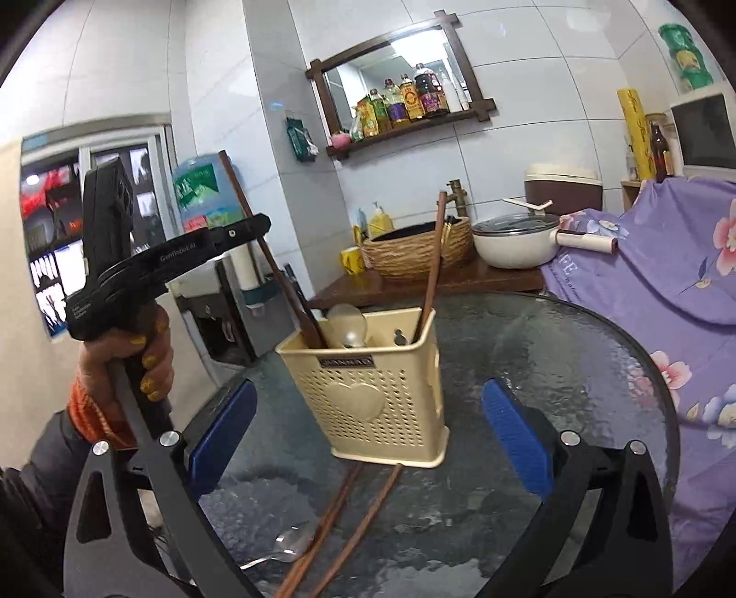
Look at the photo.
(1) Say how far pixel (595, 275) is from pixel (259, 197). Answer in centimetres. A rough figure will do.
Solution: 116 centimetres
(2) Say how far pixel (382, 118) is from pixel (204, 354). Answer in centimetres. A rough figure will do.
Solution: 128 centimetres
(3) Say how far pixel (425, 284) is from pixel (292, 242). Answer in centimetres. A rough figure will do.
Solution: 53 centimetres
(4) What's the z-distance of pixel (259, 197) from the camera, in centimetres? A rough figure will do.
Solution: 102 centimetres
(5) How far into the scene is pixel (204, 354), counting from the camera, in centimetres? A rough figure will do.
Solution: 110 centimetres
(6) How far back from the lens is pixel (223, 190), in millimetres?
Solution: 915 millimetres
